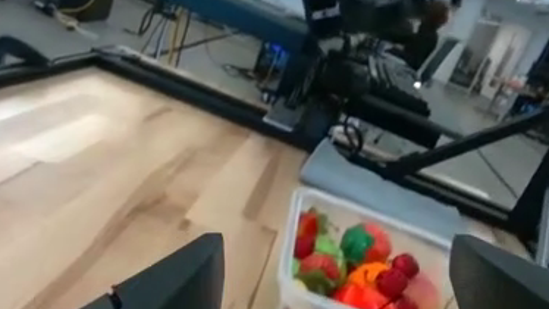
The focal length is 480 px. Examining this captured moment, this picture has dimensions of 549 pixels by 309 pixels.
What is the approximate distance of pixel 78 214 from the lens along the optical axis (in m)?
0.335

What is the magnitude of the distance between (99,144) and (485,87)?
364.4 centimetres

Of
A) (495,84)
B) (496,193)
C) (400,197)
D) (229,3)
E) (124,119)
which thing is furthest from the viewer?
(495,84)

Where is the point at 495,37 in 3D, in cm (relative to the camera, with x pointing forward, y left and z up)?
(351.1, -166.0, 87.5)

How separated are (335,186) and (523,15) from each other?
3.786 meters

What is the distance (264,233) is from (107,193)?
12.6cm

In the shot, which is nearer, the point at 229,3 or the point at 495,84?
the point at 229,3

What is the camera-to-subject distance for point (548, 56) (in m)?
3.376

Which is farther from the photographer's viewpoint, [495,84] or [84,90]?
[495,84]

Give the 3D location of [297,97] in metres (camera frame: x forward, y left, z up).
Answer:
(0.747, -0.036, 0.088)

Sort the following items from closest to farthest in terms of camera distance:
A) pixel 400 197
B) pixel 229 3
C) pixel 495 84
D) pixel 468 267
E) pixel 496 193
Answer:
pixel 468 267 → pixel 400 197 → pixel 496 193 → pixel 229 3 → pixel 495 84

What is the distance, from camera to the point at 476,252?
9.2 centimetres

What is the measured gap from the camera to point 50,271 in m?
0.278

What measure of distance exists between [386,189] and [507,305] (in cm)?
57.4

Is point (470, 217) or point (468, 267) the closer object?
point (468, 267)

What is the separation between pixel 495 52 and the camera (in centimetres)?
352.6

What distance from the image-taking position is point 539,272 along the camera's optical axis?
81 mm

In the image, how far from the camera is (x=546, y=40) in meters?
3.487

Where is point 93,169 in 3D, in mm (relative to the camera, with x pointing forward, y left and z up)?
(387, 145, -13)

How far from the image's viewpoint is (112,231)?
330 millimetres

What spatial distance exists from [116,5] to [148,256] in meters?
3.986

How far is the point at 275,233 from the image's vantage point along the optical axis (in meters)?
0.391

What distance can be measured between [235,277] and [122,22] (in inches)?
145.81
